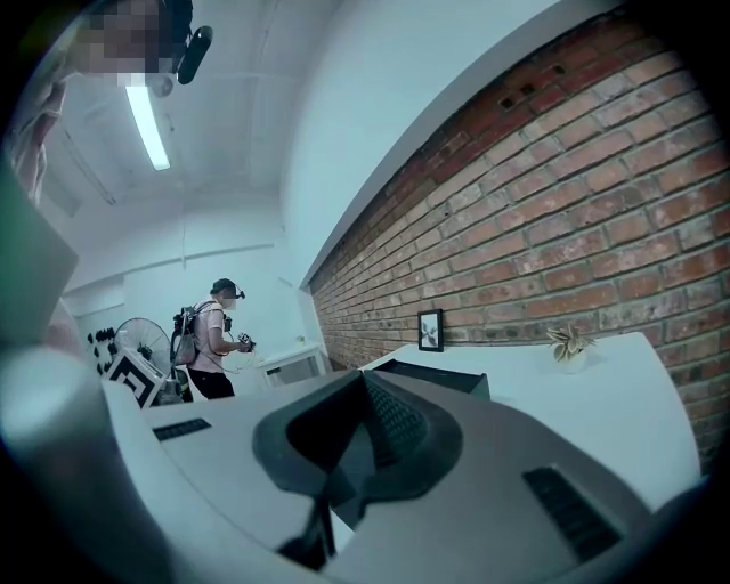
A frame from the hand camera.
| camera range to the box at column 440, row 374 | 275 mm |
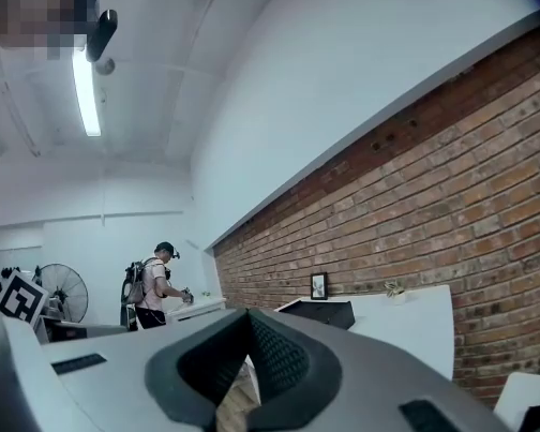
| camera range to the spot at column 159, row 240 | 2038 mm |
